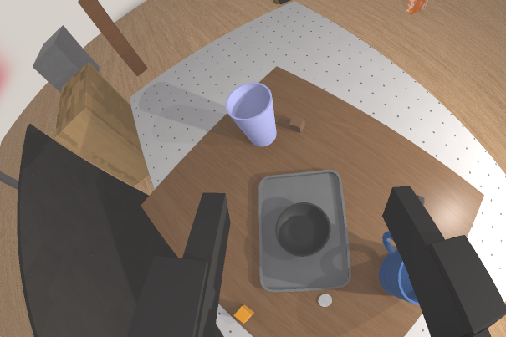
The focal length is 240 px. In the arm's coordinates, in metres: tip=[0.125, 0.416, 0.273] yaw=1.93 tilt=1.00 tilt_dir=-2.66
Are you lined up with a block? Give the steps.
Block: pixel (297, 124)
Where the gripper would land if lowered vertically: (315, 242)
Error right in the image ≈ -0.016 m
Error up in the image ≈ 0.211 m
Image right, in the arm's axes = (cos(yaw), sin(yaw)) = (cos(1.93), sin(1.93)) = (-0.352, 0.936)
Image up, in the arm's axes = (-sin(yaw), cos(yaw)) = (-0.936, -0.352)
Move = error right · image right + error up · image up = -0.016 · (-0.352, 0.936) + 0.211 · (-0.936, -0.352) = (-0.192, -0.089) m
New position = tip + move = (0.125, 0.416) + (-0.192, -0.089) = (-0.067, 0.327) m
Length of the move = √((-0.192)² + (-0.089)²) = 0.212 m
Lined up (within 0.02 m)? 0.212 ≥ 0.02, so no
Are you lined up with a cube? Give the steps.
Cube: pixel (243, 314)
Where the gripper would land if lowered vertically: (315, 242)
Error right in the image ≈ -0.113 m
Error up in the image ≈ -0.114 m
Image right, in the arm's axes = (cos(yaw), sin(yaw)) = (cos(1.93), sin(1.93)) = (-0.352, 0.936)
Image up, in the arm's axes = (-sin(yaw), cos(yaw)) = (-0.936, -0.352)
Move = error right · image right + error up · image up = -0.113 · (-0.352, 0.936) + (-0.114) · (-0.936, -0.352) = (0.146, -0.066) m
New position = tip + move = (0.125, 0.416) + (0.146, -0.066) = (0.271, 0.350) m
Length of the move = √(0.146² + (-0.066)²) = 0.160 m
Lined up (within 0.02 m)? 0.160 ≥ 0.02, so no
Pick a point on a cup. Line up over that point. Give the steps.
Cup: pixel (250, 106)
Where the gripper would land if lowered vertically: (315, 242)
Error right in the image ≈ -0.096 m
Error up in the image ≈ 0.238 m
Image right, in the arm's axes = (cos(yaw), sin(yaw)) = (cos(1.93), sin(1.93)) = (-0.352, 0.936)
Image up, in the arm's axes = (-sin(yaw), cos(yaw)) = (-0.936, -0.352)
Move = error right · image right + error up · image up = -0.096 · (-0.352, 0.936) + 0.238 · (-0.936, -0.352) = (-0.189, -0.174) m
New position = tip + move = (0.125, 0.416) + (-0.189, -0.174) = (-0.064, 0.242) m
Length of the move = √((-0.189)² + (-0.174)²) = 0.257 m
Already lined up (within 0.02 m)? 0.257 ≥ 0.02, so no
